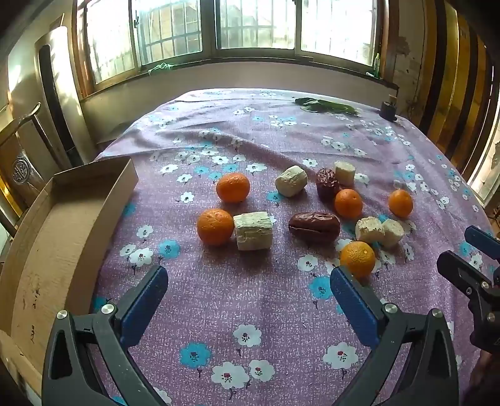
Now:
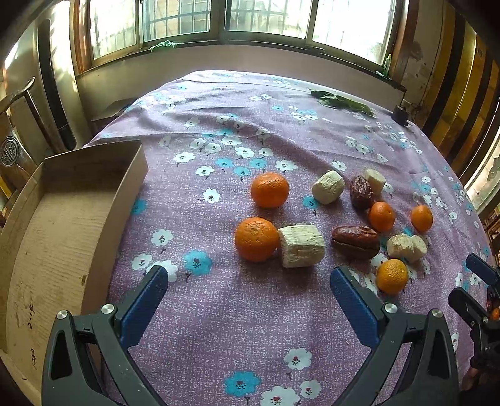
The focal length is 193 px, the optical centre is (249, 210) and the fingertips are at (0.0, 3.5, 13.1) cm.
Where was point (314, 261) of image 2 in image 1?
[265, 244]
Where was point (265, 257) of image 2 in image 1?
[220, 241]
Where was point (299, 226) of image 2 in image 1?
[251, 213]
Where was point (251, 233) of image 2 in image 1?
[206, 220]
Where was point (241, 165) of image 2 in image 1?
[215, 171]
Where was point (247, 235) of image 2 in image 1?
[203, 222]
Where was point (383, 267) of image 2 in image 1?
[345, 250]
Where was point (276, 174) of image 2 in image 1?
[236, 174]
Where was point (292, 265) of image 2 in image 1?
[245, 247]
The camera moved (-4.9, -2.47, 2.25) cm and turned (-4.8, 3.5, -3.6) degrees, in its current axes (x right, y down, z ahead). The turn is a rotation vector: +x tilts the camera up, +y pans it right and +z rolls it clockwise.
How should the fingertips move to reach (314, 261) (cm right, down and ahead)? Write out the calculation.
Match in image 1: (265, 244)
Lens distortion: too large to triangulate
Estimated depth ≈ 13.9 cm
Right of the camera ≈ 5.0 cm
Down from the camera ≈ 3.9 cm
Offset = (right, down, depth) − fingertips = (5.0, 3.9, 13.9) − (0.0, 3.5, 13.1) = (5.0, 0.4, 0.8) cm
Between the fingers? no
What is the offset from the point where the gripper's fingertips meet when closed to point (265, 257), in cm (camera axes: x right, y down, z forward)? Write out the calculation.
Match in image 1: (220, 241)
Lens distortion: small
Corrected for the turn = (220, 241) rotated by (4.8, -3.5, 3.6) degrees = (207, 223)
Parallax in x = 207 − 265 = -58 px
Pixels from centre = 207 − 249 = -42 px
Depth = (focal length × move right − pixels from centre × move ahead) / parallax = (193 × (-4.9) − (-42) × 2.25) / (-58) = (-945.7 − (-94.5)) / (-58) = -851.2 / (-58) = 14.7 cm
Right of the camera = (x − centre x) × depth / focal length = (265 − 249) × 14.7 / 193 = 1.2 cm
Down from the camera = (y − centre y) × depth / focal length = (257 − 210) × 14.7 / 193 = 3.6 cm
Offset = (right, down, depth) − fingertips = (1.2, 3.6, 14.7) − (0.0, 3.5, 13.1) = (1.2, 0.1, 1.6) cm
Between the fingers? no
